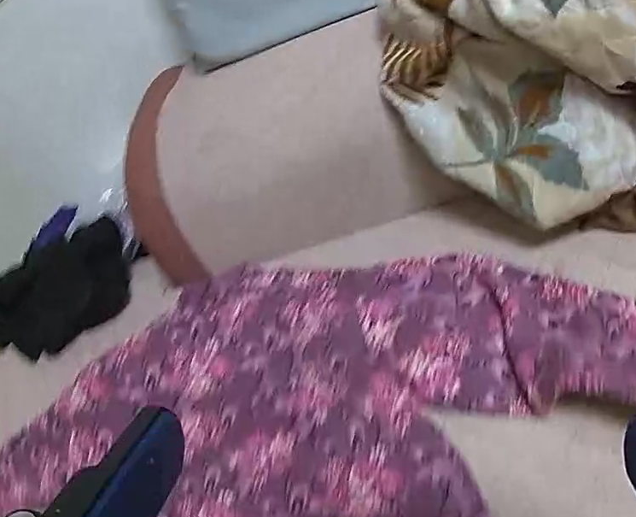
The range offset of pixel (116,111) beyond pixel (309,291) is 15 inches.
